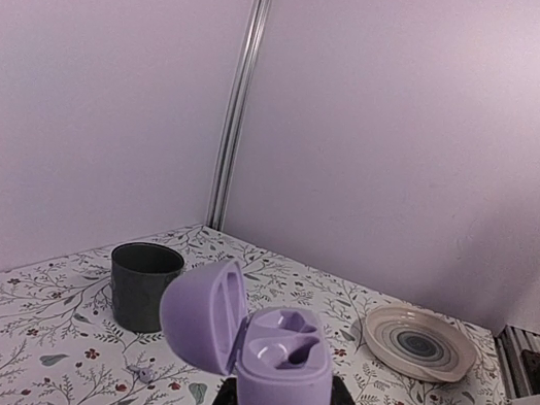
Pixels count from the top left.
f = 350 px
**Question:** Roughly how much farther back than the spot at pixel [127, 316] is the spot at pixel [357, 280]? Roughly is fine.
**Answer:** 356 mm

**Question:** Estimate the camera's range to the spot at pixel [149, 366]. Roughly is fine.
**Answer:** 337 mm

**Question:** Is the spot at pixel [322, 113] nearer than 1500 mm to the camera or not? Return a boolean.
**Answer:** True

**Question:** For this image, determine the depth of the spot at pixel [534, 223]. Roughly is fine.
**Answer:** 556 mm

